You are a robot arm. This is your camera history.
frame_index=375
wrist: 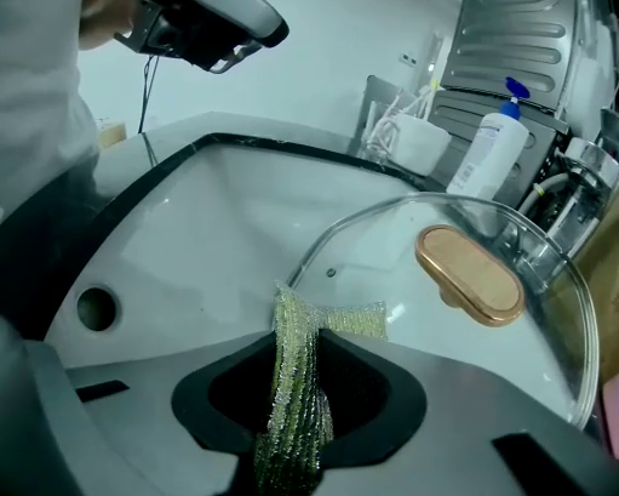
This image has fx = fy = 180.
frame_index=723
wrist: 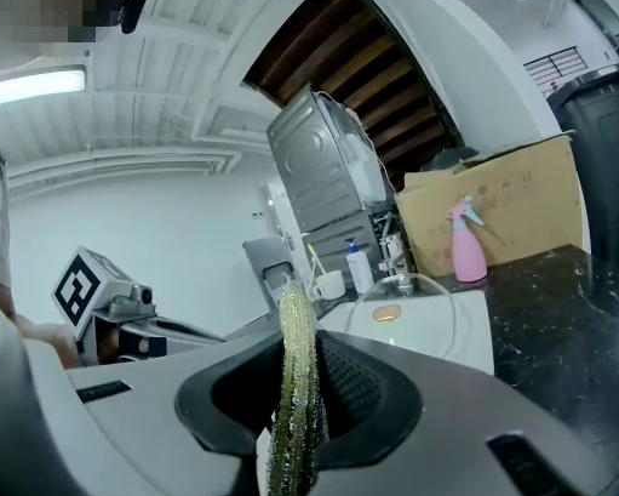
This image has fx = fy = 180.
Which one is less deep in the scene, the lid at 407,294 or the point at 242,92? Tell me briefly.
The lid at 407,294 is closer.

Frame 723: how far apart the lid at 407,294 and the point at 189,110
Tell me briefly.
Around 248.3 centimetres, point to point.

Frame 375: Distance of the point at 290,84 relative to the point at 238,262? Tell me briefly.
Around 200.6 centimetres.

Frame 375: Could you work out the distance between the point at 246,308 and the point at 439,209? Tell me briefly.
It's about 26.6 centimetres.

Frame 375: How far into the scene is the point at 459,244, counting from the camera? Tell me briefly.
The depth is 9.4 centimetres.

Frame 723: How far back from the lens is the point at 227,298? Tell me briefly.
About 206.2 centimetres from the camera.

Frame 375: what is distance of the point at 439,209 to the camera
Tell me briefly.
21.4 centimetres.

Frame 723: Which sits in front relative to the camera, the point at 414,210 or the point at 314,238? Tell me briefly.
It looks like the point at 414,210 is nearer.

